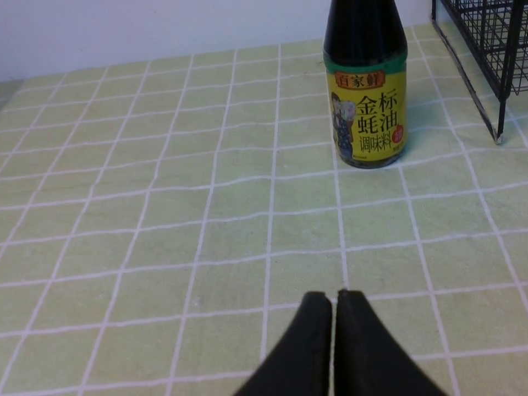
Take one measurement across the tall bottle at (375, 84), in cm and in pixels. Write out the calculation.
True size ≈ 5.3 cm
Edges: (328, 84), (406, 84)
Apparent size = 406 - 328 = 78 px
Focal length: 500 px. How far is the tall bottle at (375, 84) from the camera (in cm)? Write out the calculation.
Distance = focal length · true size / apparent size = 500 · 5.3 / 78 = 34.0 cm
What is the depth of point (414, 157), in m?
0.37
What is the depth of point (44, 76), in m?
0.55
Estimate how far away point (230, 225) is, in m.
0.34
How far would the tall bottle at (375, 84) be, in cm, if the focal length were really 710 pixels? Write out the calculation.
Distance = focal length · true size / apparent size = 710 · 5.3 / 78 = 48.2 cm
